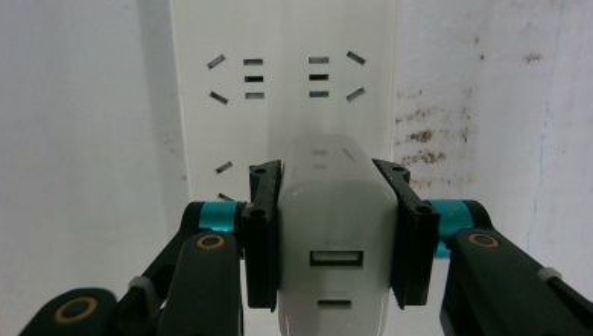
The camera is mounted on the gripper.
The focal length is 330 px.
[INFO] more remote of the spot at (216, 301) and the spot at (142, 122): the spot at (142, 122)
[INFO] the spot at (29, 157) z distance from camera: 16.5cm
[INFO] farther one between the spot at (420, 63) and the spot at (370, 304): the spot at (420, 63)
[INFO] depth to the spot at (15, 139): 16.3cm
